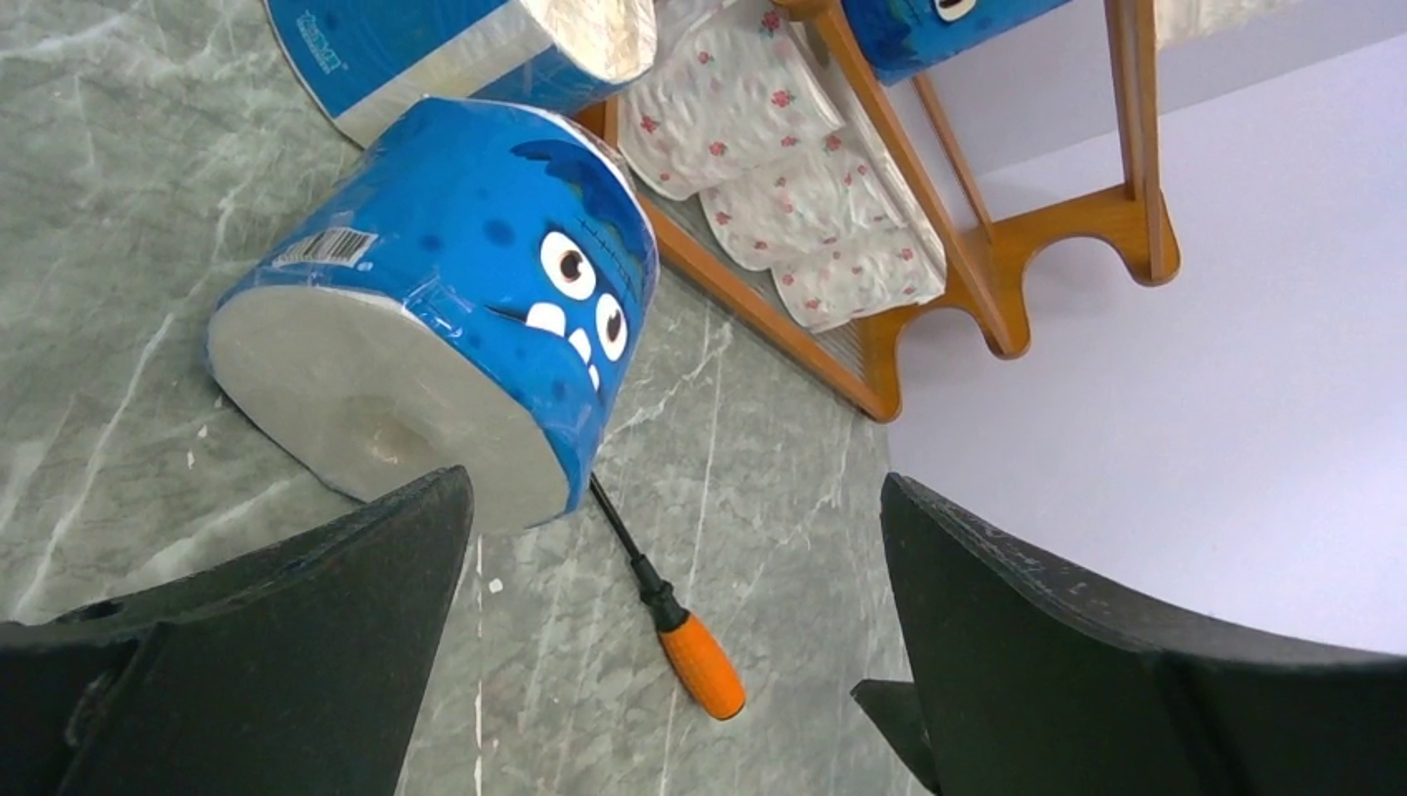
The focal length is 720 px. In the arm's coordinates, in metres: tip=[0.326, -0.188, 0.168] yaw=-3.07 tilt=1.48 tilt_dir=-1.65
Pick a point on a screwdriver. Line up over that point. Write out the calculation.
Screwdriver: pixel (696, 655)
Spot straight below the gripper: (256, 577)
Gap right in the image ≈ 0.221 m
Gap up in the image ≈ 0.008 m, ignoring height (the point only appears below the landing spot because of the viewpoint)
Image right, in the arm's axes = (cos(yaw), sin(yaw)) = (cos(-3.07), sin(-3.07)) = (-0.997, -0.072)
Image up, in the arm's axes = (-sin(yaw), cos(yaw)) = (0.072, -0.997)
Move = gap right × image right + gap up × image up = 0.221 × (-0.997, -0.072) + 0.008 × (0.072, -0.997) = (-0.220, -0.024) m
New position = tip + move = (0.326, -0.188) + (-0.220, -0.024) = (0.106, -0.212) m
Distance to move = √((-0.220)² + (-0.024)²) = 0.221 m
Lined up to begin with (within 0.02 m)? 0.221 ≥ 0.02, so no
